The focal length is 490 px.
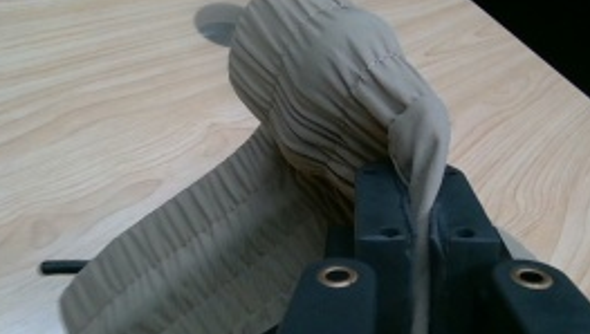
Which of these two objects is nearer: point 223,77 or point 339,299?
point 339,299

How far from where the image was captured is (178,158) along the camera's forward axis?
280 mm

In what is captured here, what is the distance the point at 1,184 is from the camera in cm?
24.9

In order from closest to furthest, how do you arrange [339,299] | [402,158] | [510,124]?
[339,299]
[402,158]
[510,124]

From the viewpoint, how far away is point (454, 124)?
351 mm

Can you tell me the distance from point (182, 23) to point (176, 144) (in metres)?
0.109

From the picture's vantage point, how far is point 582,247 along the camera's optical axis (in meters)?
0.306

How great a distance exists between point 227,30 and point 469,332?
12.37 inches

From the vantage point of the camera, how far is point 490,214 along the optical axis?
12.04 inches

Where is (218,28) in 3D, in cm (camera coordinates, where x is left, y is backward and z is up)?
(5.3, -35.6, 9.9)

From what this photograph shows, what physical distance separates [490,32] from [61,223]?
388mm

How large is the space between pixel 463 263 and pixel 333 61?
0.173 feet

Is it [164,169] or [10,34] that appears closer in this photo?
[164,169]

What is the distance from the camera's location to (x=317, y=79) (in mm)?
111

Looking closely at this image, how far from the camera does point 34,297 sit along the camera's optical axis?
220 mm

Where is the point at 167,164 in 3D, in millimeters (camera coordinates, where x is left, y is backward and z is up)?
(68, -275, 1)

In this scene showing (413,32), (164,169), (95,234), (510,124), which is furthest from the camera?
(413,32)

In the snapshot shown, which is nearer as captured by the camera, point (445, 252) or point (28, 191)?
point (445, 252)

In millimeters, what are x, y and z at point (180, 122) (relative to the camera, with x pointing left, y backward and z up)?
(65, -295, 26)

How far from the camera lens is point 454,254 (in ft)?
0.255

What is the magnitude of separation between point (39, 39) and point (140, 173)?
114mm

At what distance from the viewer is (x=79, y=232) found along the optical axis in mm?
242
